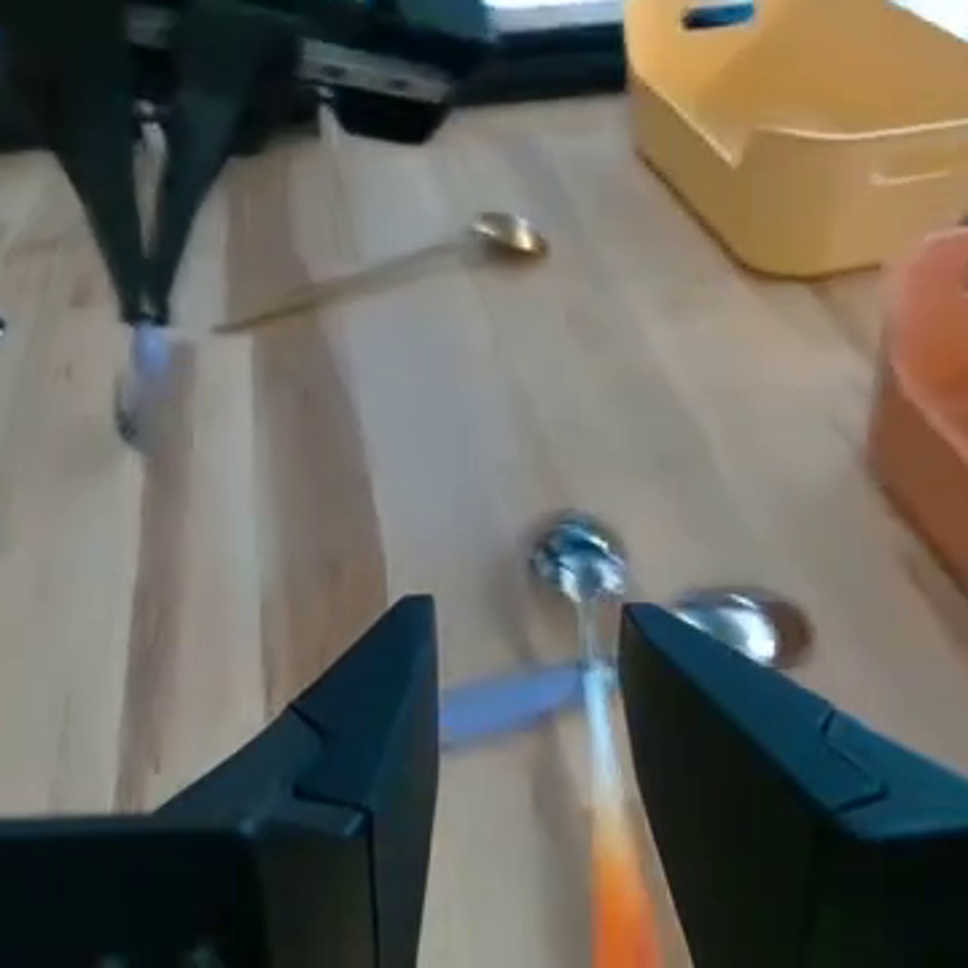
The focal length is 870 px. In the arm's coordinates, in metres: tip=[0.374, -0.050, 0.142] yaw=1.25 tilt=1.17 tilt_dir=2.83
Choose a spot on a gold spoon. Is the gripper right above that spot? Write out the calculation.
Gold spoon: pixel (396, 270)
Spot straight below the gripper: below the image
Error right in the image ≈ -0.050 m
Error up in the image ≈ 0.326 m
Image right, in the arm's axes = (cos(yaw), sin(yaw)) = (cos(1.25), sin(1.25)) = (0.315, 0.949)
Image up, in the arm's axes = (-sin(yaw), cos(yaw)) = (-0.949, 0.315)
Move = error right * image right + error up * image up = -0.050 * (0.315, 0.949) + 0.326 * (-0.949, 0.315) = (-0.325, 0.055) m
Goal = tip + move = (0.374, -0.050) + (-0.325, 0.055) = (0.049, 0.005) m
Length of the move = sqrt((-0.325)^2 + 0.055^2) = 0.330 m
Lined up (within 0.02 m)? 0.330 >= 0.02, so no
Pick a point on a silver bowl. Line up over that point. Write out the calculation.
Silver bowl: pixel (143, 399)
Spot straight below the gripper: below the image
Error right in the image ≈ -0.154 m
Error up in the image ≈ 0.228 m
Image right, in the arm's axes = (cos(yaw), sin(yaw)) = (cos(1.25), sin(1.25)) = (0.315, 0.949)
Image up, in the arm's axes = (-sin(yaw), cos(yaw)) = (-0.949, 0.315)
Move = error right * image right + error up * image up = -0.154 * (0.315, 0.949) + 0.228 * (-0.949, 0.315) = (-0.265, -0.074) m
Goal = tip + move = (0.374, -0.050) + (-0.265, -0.074) = (0.109, -0.124) m
Length of the move = sqrt((-0.265)^2 + (-0.074)^2) = 0.275 m
Lined up to begin with (within 0.02 m)? 0.275 >= 0.02, so no
